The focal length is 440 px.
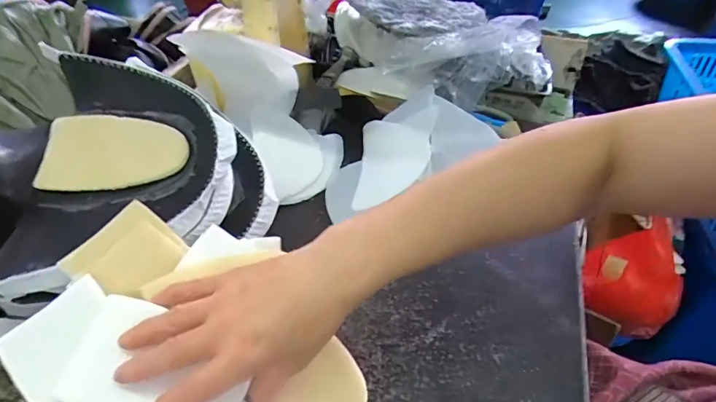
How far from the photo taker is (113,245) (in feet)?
1.034

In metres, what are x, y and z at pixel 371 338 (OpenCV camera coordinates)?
(0.011, 0.109, 0.347)

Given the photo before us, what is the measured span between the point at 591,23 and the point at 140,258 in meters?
2.524

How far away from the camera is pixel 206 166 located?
358mm

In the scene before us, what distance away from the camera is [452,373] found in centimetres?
32.6

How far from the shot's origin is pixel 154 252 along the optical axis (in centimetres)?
32.4

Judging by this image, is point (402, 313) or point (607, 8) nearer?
point (402, 313)

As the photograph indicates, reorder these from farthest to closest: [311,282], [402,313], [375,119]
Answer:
[375,119] > [402,313] > [311,282]

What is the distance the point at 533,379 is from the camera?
12.65 inches

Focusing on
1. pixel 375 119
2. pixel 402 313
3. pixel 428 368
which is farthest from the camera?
pixel 375 119

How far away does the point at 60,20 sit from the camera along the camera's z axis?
1.218 meters

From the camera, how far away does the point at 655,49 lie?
1202 mm

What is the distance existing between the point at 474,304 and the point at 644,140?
0.579 ft

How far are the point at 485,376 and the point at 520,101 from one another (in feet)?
1.182

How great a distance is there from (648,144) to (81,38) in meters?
1.435

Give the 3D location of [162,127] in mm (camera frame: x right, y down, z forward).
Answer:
(-164, -62, 367)

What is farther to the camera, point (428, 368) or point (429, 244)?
point (428, 368)

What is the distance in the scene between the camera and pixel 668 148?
277 millimetres

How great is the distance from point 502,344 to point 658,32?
6.529ft

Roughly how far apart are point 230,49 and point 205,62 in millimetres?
42

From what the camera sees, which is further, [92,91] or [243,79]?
[243,79]

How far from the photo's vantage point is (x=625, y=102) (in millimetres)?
1233

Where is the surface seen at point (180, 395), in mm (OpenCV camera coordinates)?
(-104, 114, 255)
